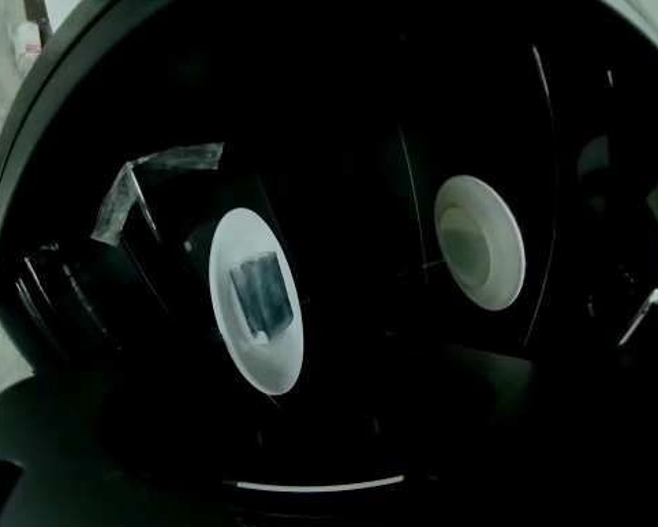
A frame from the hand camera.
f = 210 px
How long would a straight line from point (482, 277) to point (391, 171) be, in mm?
180 mm
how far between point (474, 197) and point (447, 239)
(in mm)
68 mm
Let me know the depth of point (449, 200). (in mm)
200 mm
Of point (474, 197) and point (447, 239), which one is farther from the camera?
point (447, 239)
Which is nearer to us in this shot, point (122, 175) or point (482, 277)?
point (122, 175)
